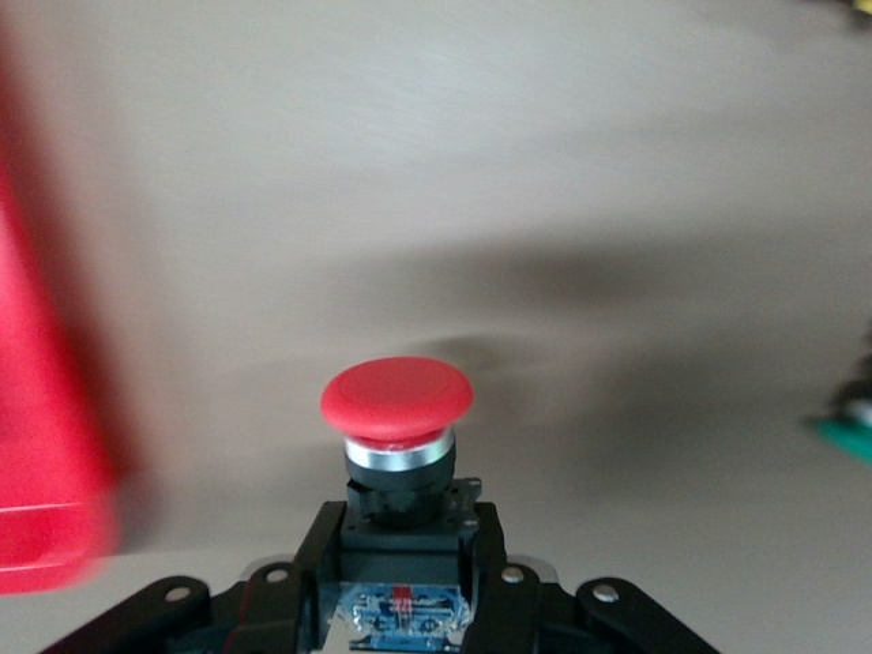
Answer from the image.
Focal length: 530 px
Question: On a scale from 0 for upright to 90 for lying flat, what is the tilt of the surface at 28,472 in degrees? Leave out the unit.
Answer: 87

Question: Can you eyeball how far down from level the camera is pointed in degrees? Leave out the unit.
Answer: 74

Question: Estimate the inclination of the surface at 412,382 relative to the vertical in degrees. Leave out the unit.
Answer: 9

